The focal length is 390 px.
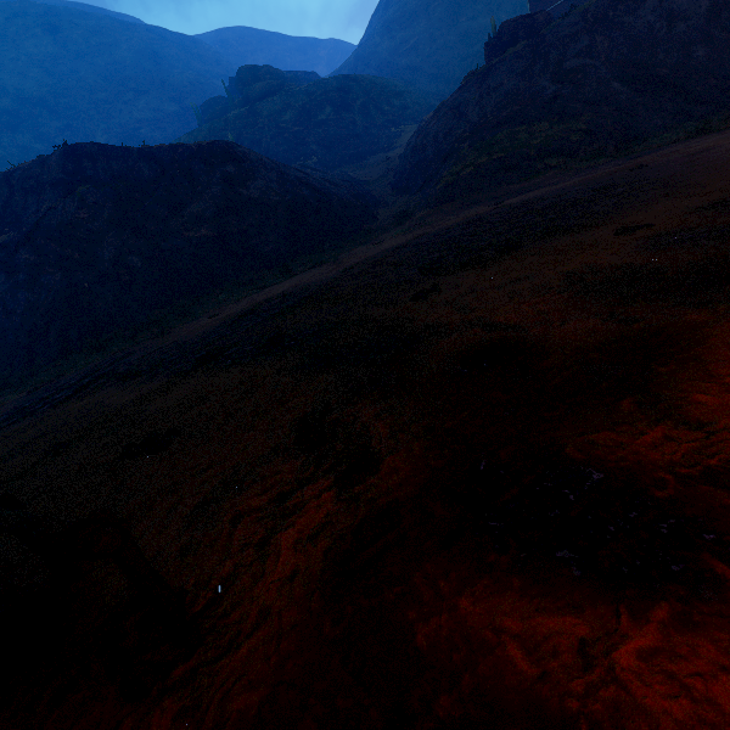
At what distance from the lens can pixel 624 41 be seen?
22683mm

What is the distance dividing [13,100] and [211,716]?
10606cm

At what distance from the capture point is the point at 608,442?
8.74 ft

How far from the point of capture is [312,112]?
2156 inches

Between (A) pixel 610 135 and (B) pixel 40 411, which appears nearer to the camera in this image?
(B) pixel 40 411

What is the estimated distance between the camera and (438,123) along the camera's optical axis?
31.0 metres

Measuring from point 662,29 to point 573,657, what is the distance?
3210 cm

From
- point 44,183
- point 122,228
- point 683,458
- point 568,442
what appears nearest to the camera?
point 683,458

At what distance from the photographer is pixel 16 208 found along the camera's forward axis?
27.3 metres

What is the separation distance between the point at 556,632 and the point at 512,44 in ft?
128

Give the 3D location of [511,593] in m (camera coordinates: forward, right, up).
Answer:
(1.97, 0.74, -1.16)

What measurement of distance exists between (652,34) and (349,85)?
44.6 meters

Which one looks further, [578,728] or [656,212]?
[656,212]

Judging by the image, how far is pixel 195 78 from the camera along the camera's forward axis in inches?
3130

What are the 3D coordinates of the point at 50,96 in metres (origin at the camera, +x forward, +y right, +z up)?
(71.63, -58.45, 49.69)

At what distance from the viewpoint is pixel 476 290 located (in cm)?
685

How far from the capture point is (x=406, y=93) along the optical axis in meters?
60.2

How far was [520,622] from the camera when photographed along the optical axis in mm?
1830

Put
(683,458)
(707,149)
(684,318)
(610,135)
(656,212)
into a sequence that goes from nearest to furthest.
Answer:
(683,458) → (684,318) → (656,212) → (707,149) → (610,135)

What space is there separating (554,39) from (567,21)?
1648 millimetres

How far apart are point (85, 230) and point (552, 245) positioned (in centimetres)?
2698

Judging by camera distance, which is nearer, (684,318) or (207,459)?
(684,318)

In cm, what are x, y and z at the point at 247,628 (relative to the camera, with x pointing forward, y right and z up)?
(227, -70, -157)
